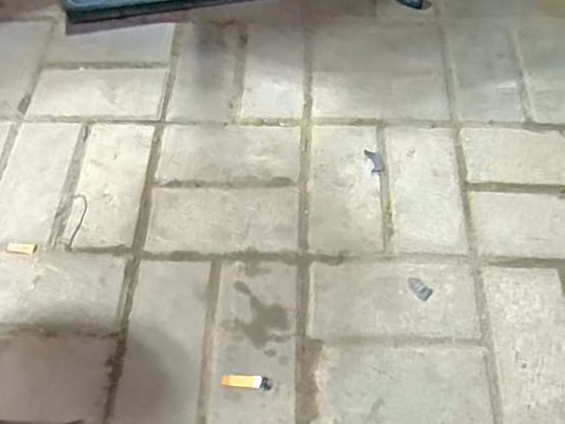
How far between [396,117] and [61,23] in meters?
0.53

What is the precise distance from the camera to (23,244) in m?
0.64

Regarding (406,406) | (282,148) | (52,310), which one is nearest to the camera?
(406,406)

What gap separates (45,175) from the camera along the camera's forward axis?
0.69 meters

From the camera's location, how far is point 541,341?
1.874 feet

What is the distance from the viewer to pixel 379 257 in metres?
0.62

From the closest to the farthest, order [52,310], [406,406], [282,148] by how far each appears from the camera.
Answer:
[406,406], [52,310], [282,148]

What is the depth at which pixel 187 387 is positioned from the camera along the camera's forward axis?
22.11 inches

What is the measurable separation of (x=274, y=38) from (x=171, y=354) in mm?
482

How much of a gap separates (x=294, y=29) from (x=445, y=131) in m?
0.28

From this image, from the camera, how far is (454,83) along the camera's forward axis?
74.7cm

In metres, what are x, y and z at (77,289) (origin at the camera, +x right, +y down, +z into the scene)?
(-0.234, 0.089, 0.609)

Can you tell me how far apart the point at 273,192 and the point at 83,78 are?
13.15 inches

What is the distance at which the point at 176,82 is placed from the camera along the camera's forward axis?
0.76 meters

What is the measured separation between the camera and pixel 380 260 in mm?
622

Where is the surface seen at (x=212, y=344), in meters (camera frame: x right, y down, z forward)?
(-0.077, 0.145, 0.582)

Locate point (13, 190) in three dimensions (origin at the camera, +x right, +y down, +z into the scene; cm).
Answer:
(-34.4, -2.8, 68.1)

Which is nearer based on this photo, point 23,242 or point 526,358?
point 526,358

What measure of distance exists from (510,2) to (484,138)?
257mm

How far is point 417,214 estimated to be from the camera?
25.62 inches

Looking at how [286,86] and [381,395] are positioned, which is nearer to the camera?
[381,395]

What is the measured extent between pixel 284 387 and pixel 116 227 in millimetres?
278

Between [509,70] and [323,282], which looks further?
[509,70]
